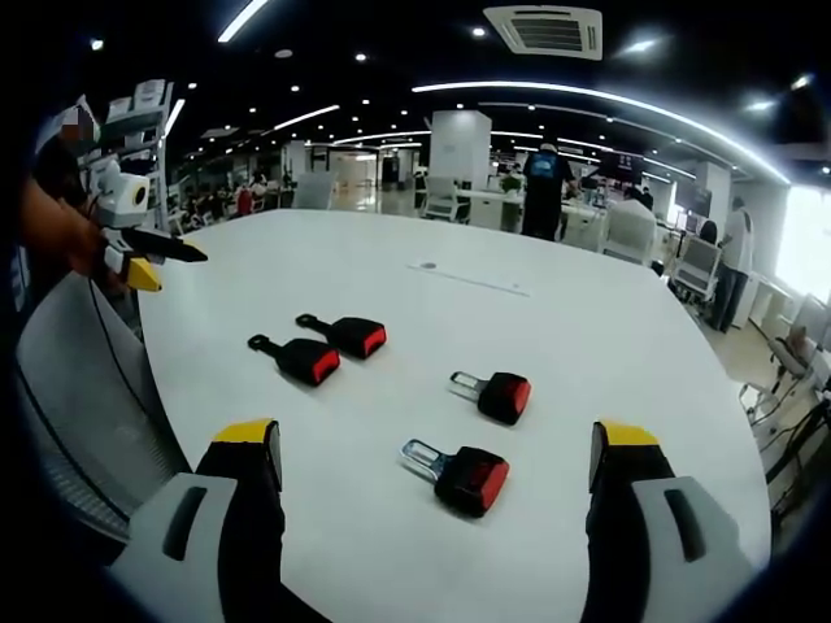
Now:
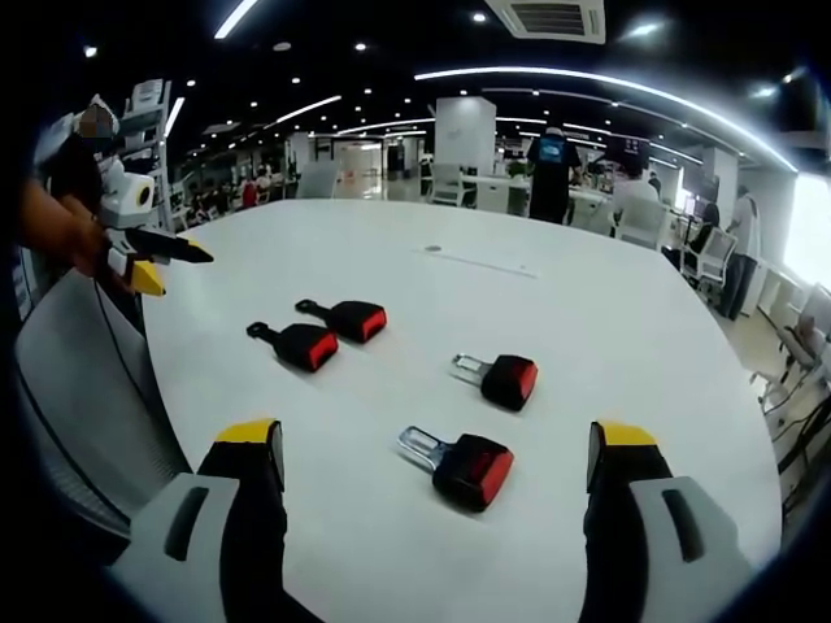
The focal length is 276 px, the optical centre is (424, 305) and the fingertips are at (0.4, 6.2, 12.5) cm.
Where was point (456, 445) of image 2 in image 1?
[456, 457]
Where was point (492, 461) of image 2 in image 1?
[490, 471]
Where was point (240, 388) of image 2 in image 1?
[242, 398]
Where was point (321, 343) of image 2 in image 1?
[324, 358]
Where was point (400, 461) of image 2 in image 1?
[403, 471]
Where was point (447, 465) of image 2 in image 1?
[448, 475]
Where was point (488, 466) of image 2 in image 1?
[487, 475]
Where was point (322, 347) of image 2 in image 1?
[325, 362]
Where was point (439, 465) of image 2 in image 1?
[440, 475]
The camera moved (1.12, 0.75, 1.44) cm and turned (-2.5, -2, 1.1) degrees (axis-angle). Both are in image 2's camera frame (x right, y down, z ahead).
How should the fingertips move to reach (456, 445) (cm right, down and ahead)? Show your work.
Same point in image 1: (456, 457)
Lens distortion: too large to triangulate
Depth ≈ 18.7 cm
Right of the camera ≈ 2.4 cm
Down from the camera ≈ 10.6 cm
Offset = (right, down, depth) − fingertips = (2.4, 10.6, 18.7) − (0.4, 6.2, 12.5) = (2.0, 4.4, 6.2) cm
Between the fingers? no
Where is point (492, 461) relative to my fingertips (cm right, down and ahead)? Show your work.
Same point in image 1: (490, 471)
Lens distortion: too large to triangulate
Depth ≈ 16.8 cm
Right of the camera ≈ 4.9 cm
Down from the camera ≈ 11.1 cm
Offset = (right, down, depth) − fingertips = (4.9, 11.1, 16.8) − (0.4, 6.2, 12.5) = (4.5, 4.9, 4.3) cm
Between the fingers? no
